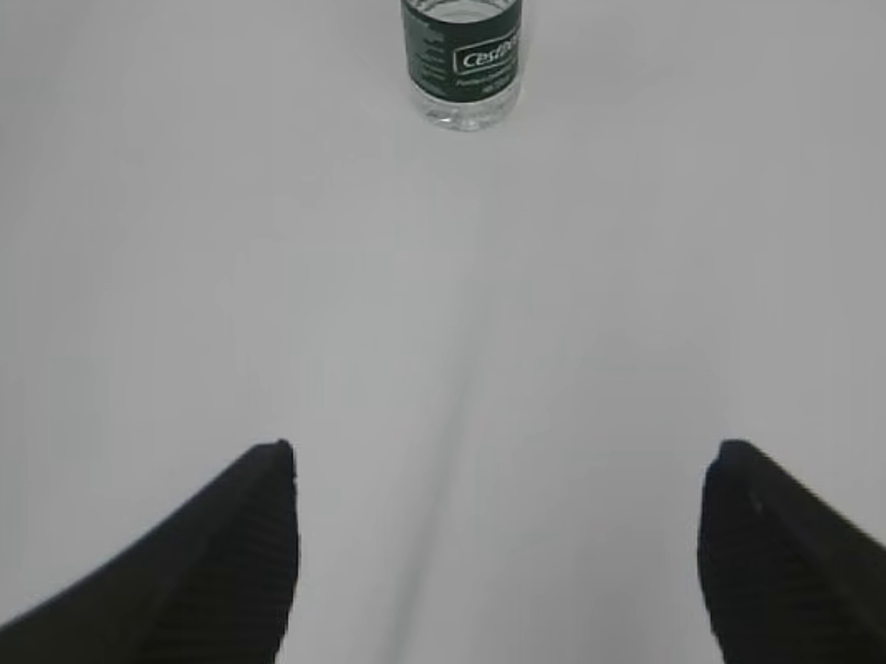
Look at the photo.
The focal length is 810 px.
[request] In the gripper's own frame, what is the left/right and up/down move toward the bottle seen at (459, 25)?
[reply] Left by 0.4 inches; up by 1.3 inches.
[request] tcp to the bottle seen at (459, 25) along the approach axis, how far
[reply] Around 11.9 inches.
